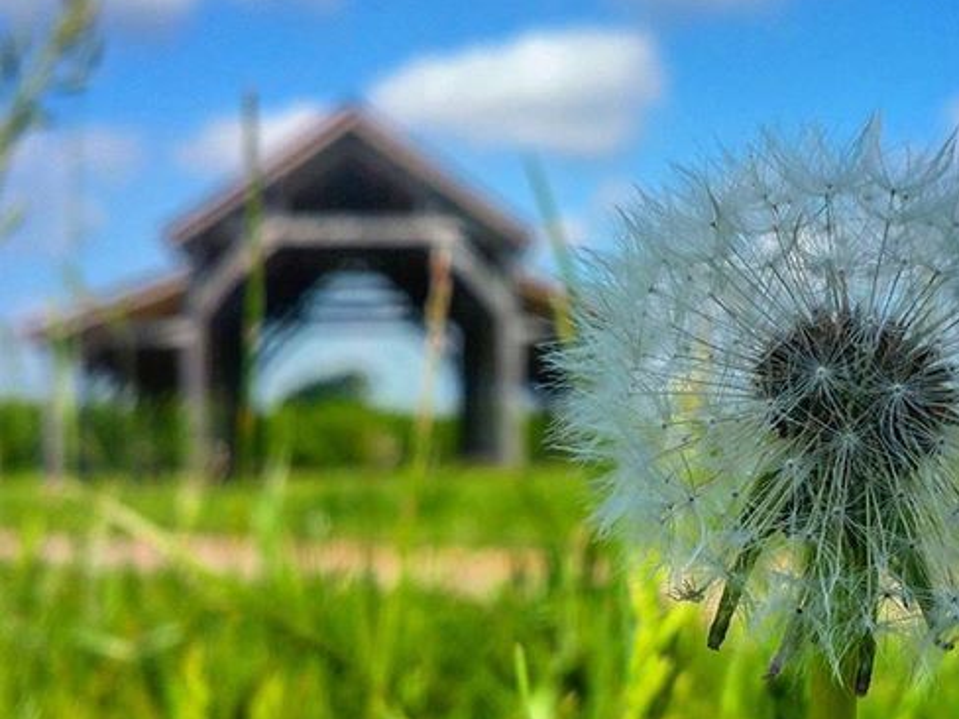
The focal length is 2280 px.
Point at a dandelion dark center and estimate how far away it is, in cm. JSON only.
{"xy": [859, 389], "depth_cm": 17.6}
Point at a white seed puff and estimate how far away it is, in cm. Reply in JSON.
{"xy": [861, 395], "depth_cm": 17.6}
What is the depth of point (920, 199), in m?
0.189
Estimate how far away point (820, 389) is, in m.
0.177
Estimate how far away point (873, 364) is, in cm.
17.8
